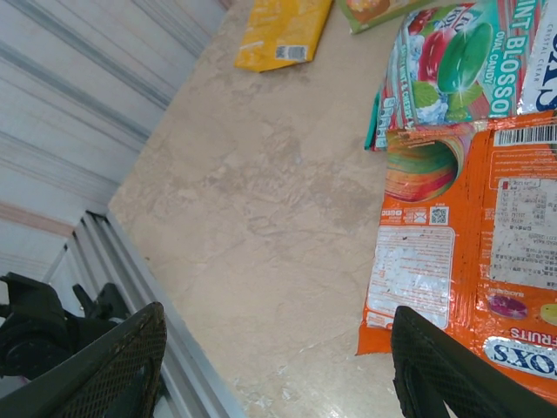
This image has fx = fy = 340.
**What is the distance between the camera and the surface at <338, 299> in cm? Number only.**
27.1

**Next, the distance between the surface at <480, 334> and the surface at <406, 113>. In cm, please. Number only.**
16.4

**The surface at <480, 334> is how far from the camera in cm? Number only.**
19.1

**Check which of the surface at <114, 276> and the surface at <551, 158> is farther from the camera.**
surface at <114, 276>

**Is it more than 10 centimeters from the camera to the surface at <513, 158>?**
yes

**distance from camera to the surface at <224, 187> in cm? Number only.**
41.1

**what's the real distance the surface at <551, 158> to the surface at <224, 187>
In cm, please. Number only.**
30.9

